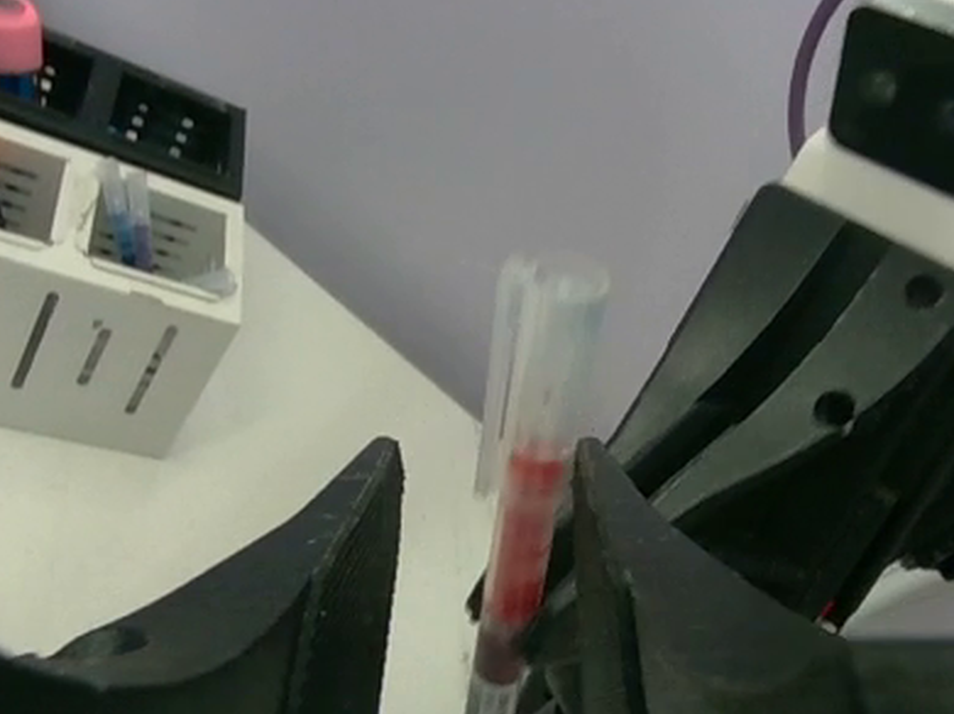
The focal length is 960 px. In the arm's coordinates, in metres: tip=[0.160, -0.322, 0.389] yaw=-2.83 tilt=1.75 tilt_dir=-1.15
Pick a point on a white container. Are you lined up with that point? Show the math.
White container: pixel (11, 328)
Where the gripper would land, going straight down: (476, 507)
Offset right in the image ≈ -0.127 m
Offset up in the image ≈ 0.305 m
Image right, in the arm's axes = (cos(yaw), sin(yaw)) = (cos(-2.83), sin(-2.83)) = (-0.952, -0.307)
Image up, in the arm's axes = (-sin(yaw), cos(yaw)) = (0.307, -0.952)
Move = offset right × image right + offset up × image up = -0.127 × (-0.952, -0.307) + 0.305 × (0.307, -0.952) = (0.215, -0.251) m
Goal = tip + move = (0.160, -0.322) + (0.215, -0.251) = (0.375, -0.573) m
Distance to move = √(0.215² + (-0.251)²) = 0.330 m
Lined up (within 0.02 m)? 0.330 ≥ 0.02, so no
